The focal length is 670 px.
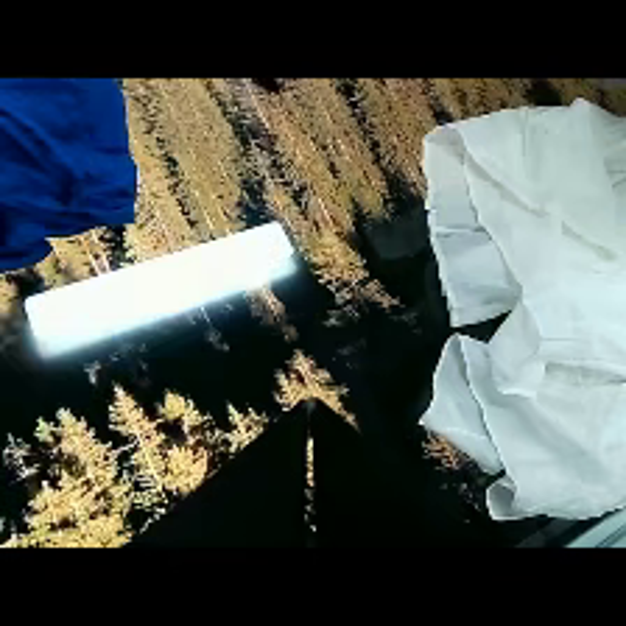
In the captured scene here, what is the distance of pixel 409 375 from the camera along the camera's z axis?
0.62 meters

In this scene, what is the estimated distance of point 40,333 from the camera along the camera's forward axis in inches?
20.77

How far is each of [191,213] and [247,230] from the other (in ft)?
0.17

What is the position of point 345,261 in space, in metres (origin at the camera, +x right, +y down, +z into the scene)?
(0.051, -0.060, 0.642)

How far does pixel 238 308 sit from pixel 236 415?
9.6 centimetres

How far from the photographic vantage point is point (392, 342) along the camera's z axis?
62.6 cm

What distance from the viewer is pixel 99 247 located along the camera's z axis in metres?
0.57

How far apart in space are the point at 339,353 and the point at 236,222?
15.4cm

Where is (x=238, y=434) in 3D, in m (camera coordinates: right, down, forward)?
(-0.043, 0.090, 0.547)

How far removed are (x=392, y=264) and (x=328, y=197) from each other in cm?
9.2

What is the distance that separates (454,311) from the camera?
2.143ft

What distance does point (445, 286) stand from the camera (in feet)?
2.16

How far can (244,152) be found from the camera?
25.66 inches

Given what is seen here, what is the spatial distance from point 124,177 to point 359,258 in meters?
0.23

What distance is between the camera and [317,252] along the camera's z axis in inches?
25.04

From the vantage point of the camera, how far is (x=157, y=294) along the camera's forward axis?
570mm

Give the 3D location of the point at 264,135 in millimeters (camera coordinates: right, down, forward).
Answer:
(-28, -187, 666)

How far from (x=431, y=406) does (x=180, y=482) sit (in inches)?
9.26
